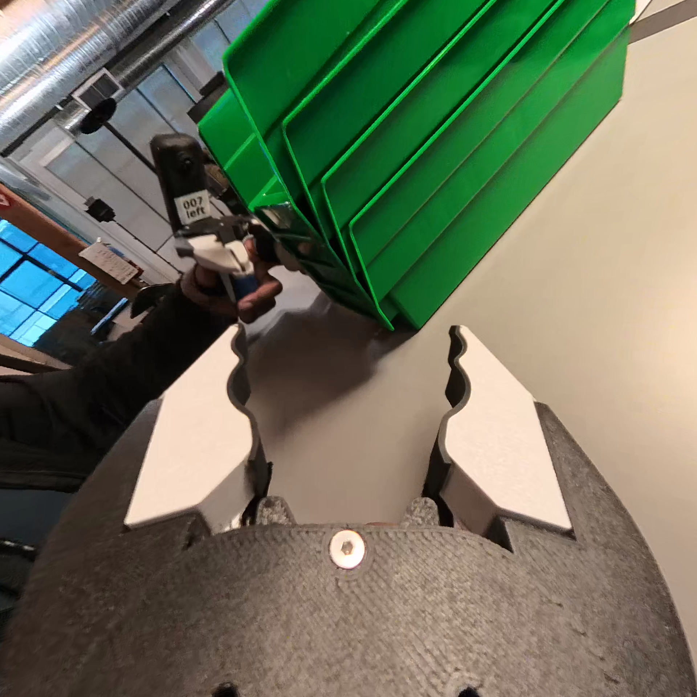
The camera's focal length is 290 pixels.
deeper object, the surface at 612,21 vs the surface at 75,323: The surface at 75,323.
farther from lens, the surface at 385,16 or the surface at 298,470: The surface at 298,470.
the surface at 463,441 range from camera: 75 mm.
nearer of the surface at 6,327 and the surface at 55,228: The surface at 55,228.
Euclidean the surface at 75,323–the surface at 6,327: 836 mm.
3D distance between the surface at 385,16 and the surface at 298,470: 258 mm.
